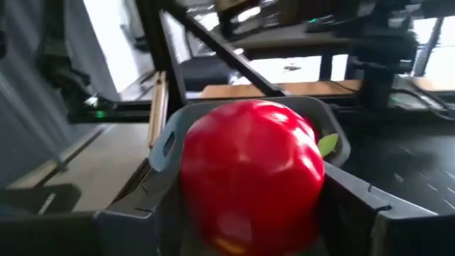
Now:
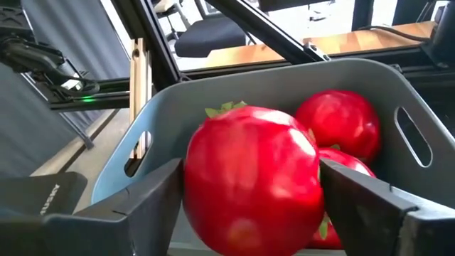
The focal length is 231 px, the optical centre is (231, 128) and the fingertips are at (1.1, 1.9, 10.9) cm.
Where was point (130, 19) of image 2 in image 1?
[158, 57]
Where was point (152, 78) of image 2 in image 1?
[166, 101]
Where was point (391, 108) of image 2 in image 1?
[321, 125]
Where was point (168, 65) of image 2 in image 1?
[179, 93]
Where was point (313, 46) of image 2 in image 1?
[281, 88]
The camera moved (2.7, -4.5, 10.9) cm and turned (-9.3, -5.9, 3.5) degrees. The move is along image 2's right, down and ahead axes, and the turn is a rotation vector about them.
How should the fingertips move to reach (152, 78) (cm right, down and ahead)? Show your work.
In image 1: (166, 101)
Lens distortion: small
With the camera's turn undone = (166, 101) rotated by (9.3, 5.9, -3.5) degrees = (187, 66)
Shift in x = 187 − 152 = 35 px
Pixels from centre = 187 − 231 = -44 px
Depth = (focal length × move right − pixels from centre × move ahead) ÷ shift = (231 × 2.7 − (-44) × 10.9) ÷ 35 = (623.7 − (-479.6)) ÷ 35 = 1103.3 ÷ 35 = 31.5 cm
Right of the camera = (x − centre x) × depth ÷ focal length = (152 − 231) × 31.5 ÷ 231 = -10.8 cm
Down from the camera = (y − centre y) × depth ÷ focal length = (78 − 128) × 31.5 ÷ 231 = -6.8 cm
Offset = (right, down, depth) − fingertips = (-10.8, -6.8, 31.5) − (1.1, 1.9, 10.9) = (-11.9, -8.7, 20.6) cm
Between the fingers? no
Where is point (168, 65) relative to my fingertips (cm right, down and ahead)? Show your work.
In image 1: (179, 93)
Lens distortion: small
With the camera's turn undone = (179, 93) rotated by (9.3, 5.9, -3.5) degrees = (199, 57)
Shift in x = 199 − 168 = 31 px
Pixels from centre = 199 − 231 = -32 px
Depth = (focal length × move right − pixels from centre × move ahead) ÷ shift = (231 × 2.7 − (-32) × 10.9) ÷ 31 = (623.7 − (-348.8)) ÷ 31 = 972.5 ÷ 31 = 31.4 cm
Right of the camera = (x − centre x) × depth ÷ focal length = (168 − 231) × 31.4 ÷ 231 = -8.6 cm
Down from the camera = (y − centre y) × depth ÷ focal length = (65 − 128) × 31.4 ÷ 231 = -8.6 cm
Offset = (right, down, depth) − fingertips = (-8.6, -8.6, 31.4) − (1.1, 1.9, 10.9) = (-9.7, -10.5, 20.5) cm
Between the fingers? no
